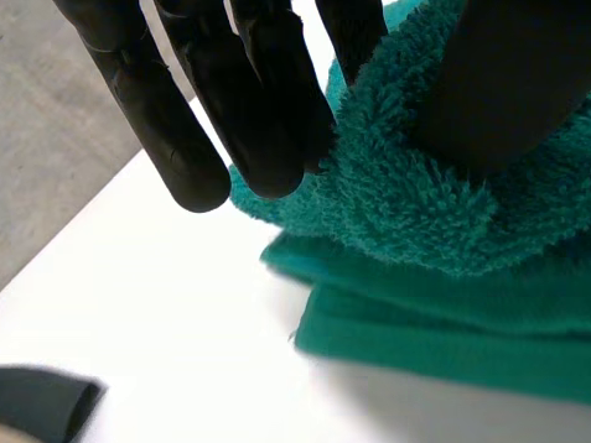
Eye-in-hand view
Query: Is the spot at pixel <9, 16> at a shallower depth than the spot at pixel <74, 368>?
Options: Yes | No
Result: No
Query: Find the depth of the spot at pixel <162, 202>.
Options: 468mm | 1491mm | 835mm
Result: 468mm
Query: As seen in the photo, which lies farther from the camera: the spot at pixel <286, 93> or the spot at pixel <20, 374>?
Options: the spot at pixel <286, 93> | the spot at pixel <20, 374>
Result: the spot at pixel <20, 374>
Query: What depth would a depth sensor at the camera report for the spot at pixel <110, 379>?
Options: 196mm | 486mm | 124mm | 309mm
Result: 309mm
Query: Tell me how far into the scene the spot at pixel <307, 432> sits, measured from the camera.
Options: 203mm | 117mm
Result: 203mm
